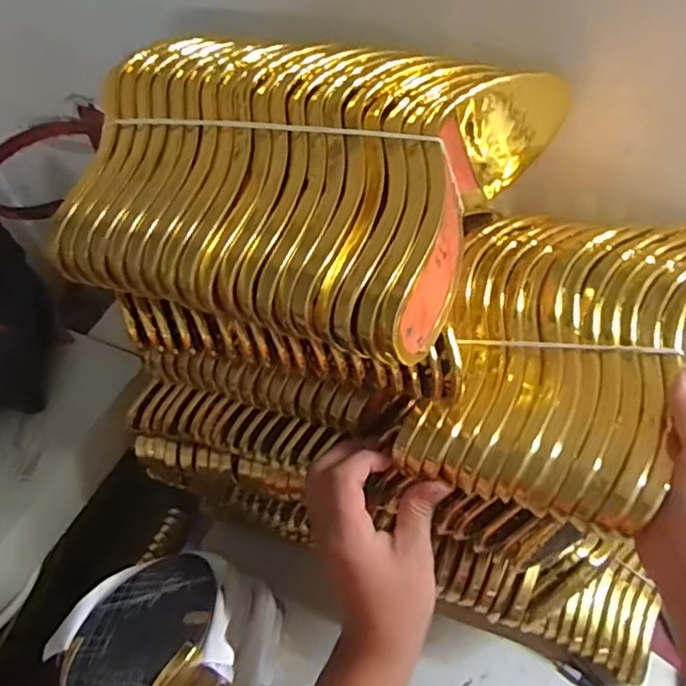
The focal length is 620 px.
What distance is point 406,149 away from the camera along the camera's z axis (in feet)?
1.22

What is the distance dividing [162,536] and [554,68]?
62.4 centimetres

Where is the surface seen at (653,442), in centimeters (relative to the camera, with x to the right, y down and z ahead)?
(18.7, 6.0, 37.2)

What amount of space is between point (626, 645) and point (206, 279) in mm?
532

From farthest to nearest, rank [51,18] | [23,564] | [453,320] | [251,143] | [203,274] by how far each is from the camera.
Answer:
[51,18], [23,564], [453,320], [251,143], [203,274]

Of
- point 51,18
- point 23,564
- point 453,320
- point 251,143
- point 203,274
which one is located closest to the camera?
point 203,274

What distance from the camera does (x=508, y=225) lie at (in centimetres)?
48.4

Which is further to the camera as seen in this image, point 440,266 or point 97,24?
point 97,24

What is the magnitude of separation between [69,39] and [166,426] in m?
0.56

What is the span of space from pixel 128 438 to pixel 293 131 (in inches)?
13.75

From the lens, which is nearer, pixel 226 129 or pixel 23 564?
pixel 226 129

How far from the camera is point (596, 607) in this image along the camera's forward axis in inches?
23.84

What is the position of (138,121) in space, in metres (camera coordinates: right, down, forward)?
(-0.136, -0.147, 0.411)

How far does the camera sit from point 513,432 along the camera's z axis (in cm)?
39.0

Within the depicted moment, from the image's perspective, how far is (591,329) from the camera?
0.43 metres

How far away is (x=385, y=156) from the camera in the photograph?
0.37 meters

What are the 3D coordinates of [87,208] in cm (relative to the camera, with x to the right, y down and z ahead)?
(-15.5, -8.1, 37.4)

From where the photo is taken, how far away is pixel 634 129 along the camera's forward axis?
451 millimetres

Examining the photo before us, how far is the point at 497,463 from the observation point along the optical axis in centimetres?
38.4

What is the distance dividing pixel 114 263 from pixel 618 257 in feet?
1.10

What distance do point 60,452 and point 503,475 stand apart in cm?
38.9

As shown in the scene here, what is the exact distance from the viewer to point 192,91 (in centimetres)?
41.4

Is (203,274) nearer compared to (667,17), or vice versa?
(203,274)
